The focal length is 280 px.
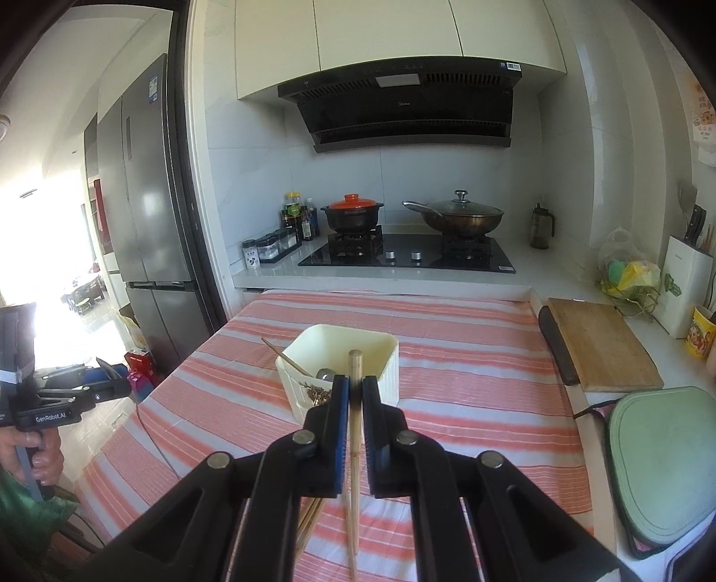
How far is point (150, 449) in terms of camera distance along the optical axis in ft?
1.177

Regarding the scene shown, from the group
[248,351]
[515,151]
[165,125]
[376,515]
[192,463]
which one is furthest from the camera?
[515,151]

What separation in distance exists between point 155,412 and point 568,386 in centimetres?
81.7

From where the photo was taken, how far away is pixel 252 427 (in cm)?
42.3

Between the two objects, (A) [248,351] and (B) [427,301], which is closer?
(A) [248,351]

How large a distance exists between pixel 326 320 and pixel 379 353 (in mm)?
311

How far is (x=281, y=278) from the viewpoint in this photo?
91.0 centimetres

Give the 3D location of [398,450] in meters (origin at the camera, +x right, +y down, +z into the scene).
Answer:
(0.013, 0.040, 0.070)

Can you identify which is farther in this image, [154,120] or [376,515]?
[154,120]

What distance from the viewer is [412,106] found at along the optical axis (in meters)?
0.849

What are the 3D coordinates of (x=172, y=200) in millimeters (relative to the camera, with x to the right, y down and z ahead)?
(-690, -415, 826)

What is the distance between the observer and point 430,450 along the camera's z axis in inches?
2.67

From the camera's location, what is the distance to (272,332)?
2.261 feet

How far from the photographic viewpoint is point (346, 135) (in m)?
1.038

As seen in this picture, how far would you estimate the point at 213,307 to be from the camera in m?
1.000

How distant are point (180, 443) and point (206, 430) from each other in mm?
60

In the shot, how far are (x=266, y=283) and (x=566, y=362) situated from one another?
0.915 metres

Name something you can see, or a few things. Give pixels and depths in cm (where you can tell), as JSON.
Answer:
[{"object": "stove", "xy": [407, 256], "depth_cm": 95.1}, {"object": "fridge", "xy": [143, 196], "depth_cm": 87.5}, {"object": "green mat", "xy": [662, 460]}, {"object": "wooden chopstick", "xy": [353, 430]}, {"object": "wooden cutting board", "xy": [600, 344]}, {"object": "utensil box", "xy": [339, 358], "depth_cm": 47.7}]
